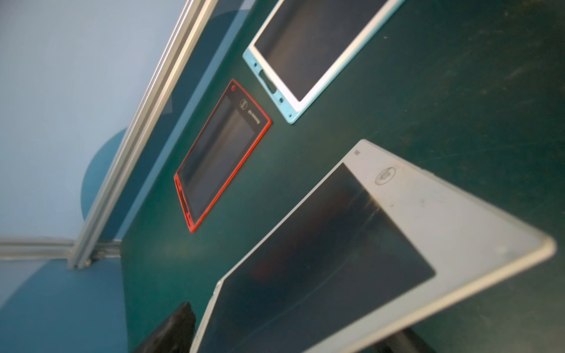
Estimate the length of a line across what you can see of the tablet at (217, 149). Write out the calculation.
Real size ≈ 22.5 cm
Edges: (180, 202), (253, 99)
Apparent size = √((253 − 180)² + (202 − 99)²) = 126 px
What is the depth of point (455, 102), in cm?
15.2
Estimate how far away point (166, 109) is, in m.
0.381
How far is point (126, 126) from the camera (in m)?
0.387
